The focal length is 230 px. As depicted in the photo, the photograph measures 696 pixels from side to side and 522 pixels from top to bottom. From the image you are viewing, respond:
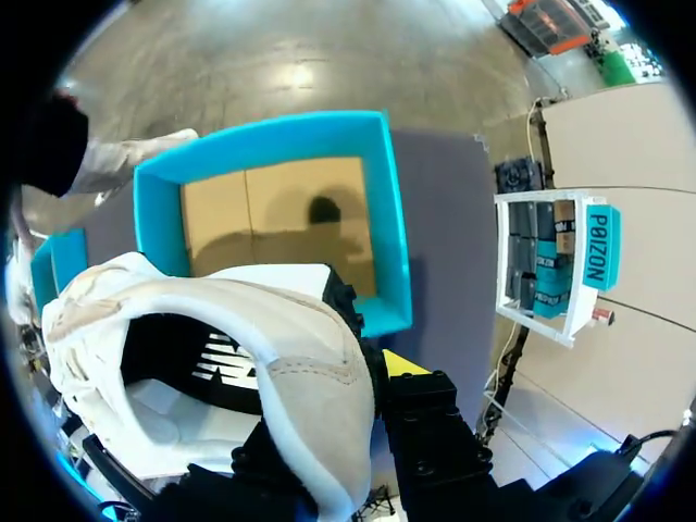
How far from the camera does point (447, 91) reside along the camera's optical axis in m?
1.164

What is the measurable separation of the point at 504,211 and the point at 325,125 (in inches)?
56.12

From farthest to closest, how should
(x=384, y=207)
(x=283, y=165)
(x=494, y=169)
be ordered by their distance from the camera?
(x=494, y=169) → (x=283, y=165) → (x=384, y=207)

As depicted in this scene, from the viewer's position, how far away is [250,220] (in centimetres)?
36.1

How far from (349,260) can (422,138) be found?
0.970ft

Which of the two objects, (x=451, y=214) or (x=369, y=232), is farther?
(x=451, y=214)

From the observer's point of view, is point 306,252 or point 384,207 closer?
point 384,207

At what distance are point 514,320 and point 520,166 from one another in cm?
99.3

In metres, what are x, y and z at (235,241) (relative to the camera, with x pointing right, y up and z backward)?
(-0.226, 0.045, -0.359)

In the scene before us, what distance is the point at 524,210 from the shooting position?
1.101m

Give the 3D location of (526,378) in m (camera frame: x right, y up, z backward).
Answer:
(1.405, -0.959, -1.420)

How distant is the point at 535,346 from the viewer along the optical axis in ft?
4.609

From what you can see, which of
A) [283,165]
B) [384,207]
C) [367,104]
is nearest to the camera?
[384,207]

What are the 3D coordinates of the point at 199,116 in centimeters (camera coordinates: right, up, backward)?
(-94.4, 86.8, -84.6)

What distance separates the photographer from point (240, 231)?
1.178 ft

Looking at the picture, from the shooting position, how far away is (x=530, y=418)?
49.47 inches

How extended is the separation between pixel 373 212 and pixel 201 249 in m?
0.321

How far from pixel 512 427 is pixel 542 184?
221.4 cm

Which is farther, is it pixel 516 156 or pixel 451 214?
pixel 516 156

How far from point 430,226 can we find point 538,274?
1.093m

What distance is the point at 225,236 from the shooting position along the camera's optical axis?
0.353m

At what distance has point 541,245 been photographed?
101.9 cm

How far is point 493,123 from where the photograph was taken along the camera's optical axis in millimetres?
1286
